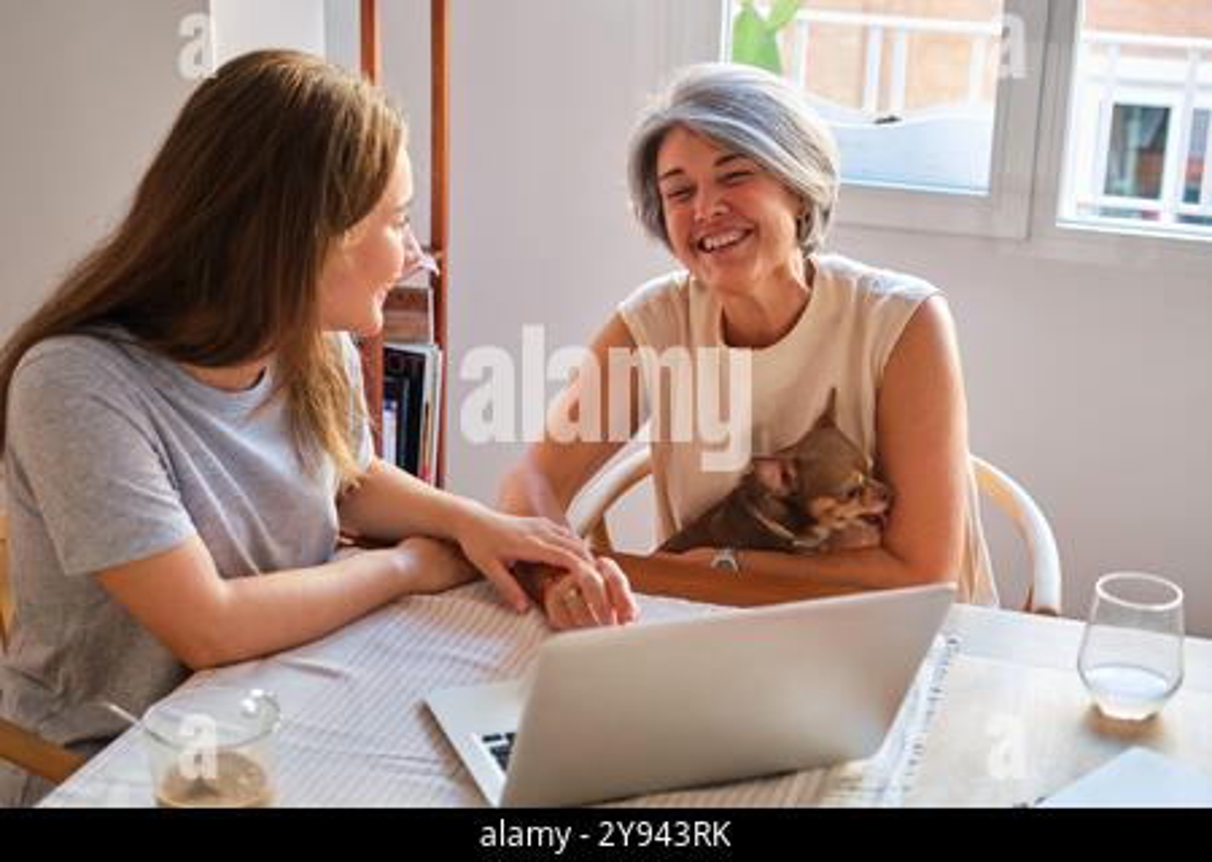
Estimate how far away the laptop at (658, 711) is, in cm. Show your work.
Endpoints: (425, 701), (945, 621)
Real size ≈ 37.2 cm
Size in the image = sqrt((945 - 425)^2 + (701 - 621)^2) = 526 px
Focal length ≈ 1680 px
Distance from the camera = focal length * real size / size in the image = 1680 * 37.2 / 526 = 118.8 cm
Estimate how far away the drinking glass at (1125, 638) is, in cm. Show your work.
Endpoints: (1131, 571), (1131, 722)
Real size ≈ 12.1 cm
Size in the image = 722 - 571 = 151 px
Distance from the camera = focal length * real size / size in the image = 1680 * 12.1 / 151 = 134.6 cm
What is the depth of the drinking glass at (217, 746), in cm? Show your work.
Endpoints: (136, 724), (279, 724)
Real size ≈ 10.1 cm
Size in the image = 279 - 136 = 143 px
Distance from the camera = focal length * real size / size in the image = 1680 * 10.1 / 143 = 118.7 cm
